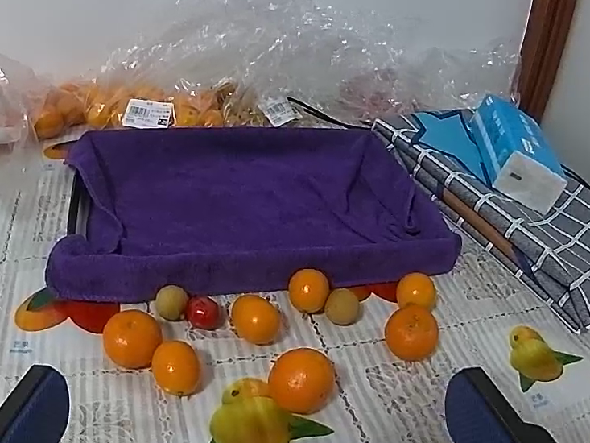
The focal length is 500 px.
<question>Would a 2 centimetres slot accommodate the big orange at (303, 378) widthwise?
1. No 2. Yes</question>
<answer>1</answer>
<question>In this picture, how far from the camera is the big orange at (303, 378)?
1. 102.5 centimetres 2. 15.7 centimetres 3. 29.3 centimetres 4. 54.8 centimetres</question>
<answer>3</answer>
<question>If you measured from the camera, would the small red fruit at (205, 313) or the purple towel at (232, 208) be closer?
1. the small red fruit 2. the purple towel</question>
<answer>1</answer>
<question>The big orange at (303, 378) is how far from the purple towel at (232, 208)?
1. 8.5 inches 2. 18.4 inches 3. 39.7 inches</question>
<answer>1</answer>
